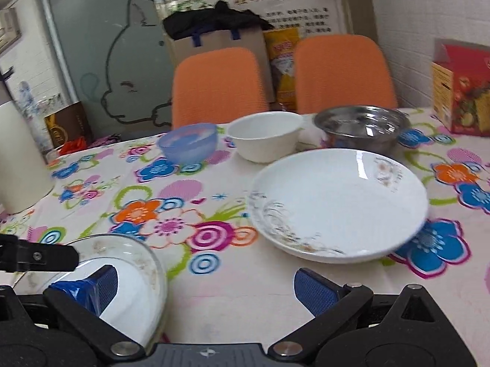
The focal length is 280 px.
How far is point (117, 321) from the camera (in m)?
0.201
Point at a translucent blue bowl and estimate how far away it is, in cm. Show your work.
Position in the image: (185, 151)
Edges: (161, 149), (217, 140)
Apparent span = √((217 − 161)² + (149 − 140)²) = 57 px
Real span ≈ 8.6 cm
Distance from the camera = focal length × real span / apparent span = 280 × 8.6 / 57 = 42.2 cm
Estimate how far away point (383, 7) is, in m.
0.823
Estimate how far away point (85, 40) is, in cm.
140.4
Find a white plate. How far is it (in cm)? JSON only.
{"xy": [325, 205], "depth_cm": 27.2}
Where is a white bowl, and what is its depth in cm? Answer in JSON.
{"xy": [261, 143], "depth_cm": 34.2}
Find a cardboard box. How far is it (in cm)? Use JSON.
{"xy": [250, 39], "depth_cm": 106.9}
